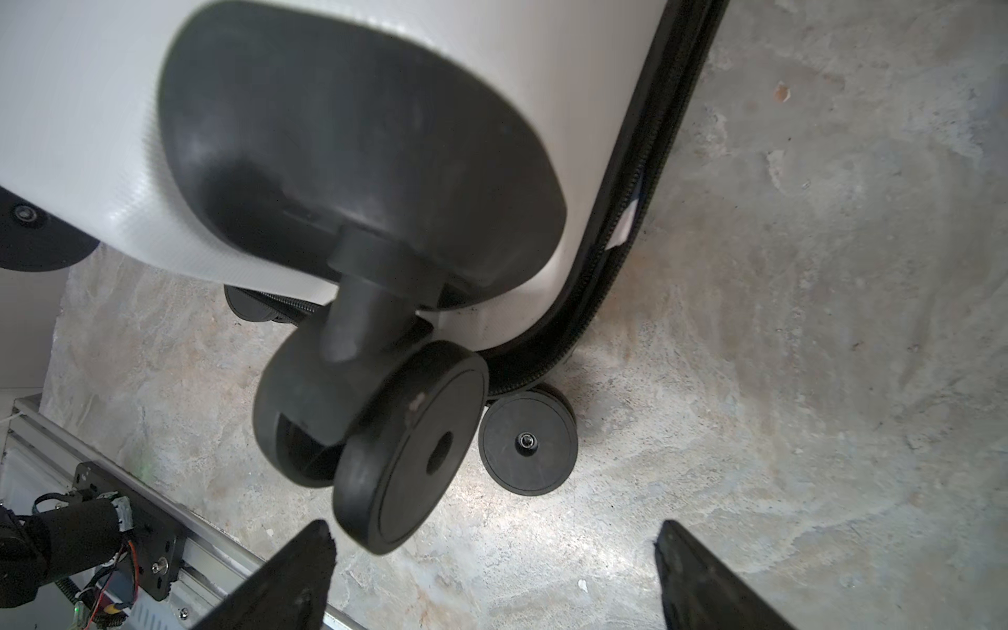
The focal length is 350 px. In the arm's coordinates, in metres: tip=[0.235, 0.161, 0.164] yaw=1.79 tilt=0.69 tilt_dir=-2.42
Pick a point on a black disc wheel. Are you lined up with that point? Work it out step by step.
Black disc wheel: at (526, 429)
Going straight down, the gripper lands at: (556, 460)
Error right in the image ≈ -0.015 m
Error up in the image ≈ 0.015 m
Image right, in the arm's axes = (cos(yaw), sin(yaw)) = (cos(1.79), sin(1.79)) = (-0.217, 0.976)
Image up, in the arm's axes = (-sin(yaw), cos(yaw)) = (-0.976, -0.217)
Move = error right * image right + error up * image up = -0.015 * (-0.217, 0.976) + 0.015 * (-0.976, -0.217) = (-0.011, -0.018) m
Target = tip + move = (0.235, 0.161) + (-0.011, -0.018) = (0.224, 0.143) m
Distance to move = sqrt((-0.011)^2 + (-0.018)^2) = 0.021 m
Lined up (within 0.02 m)? 0.021 >= 0.02, so no
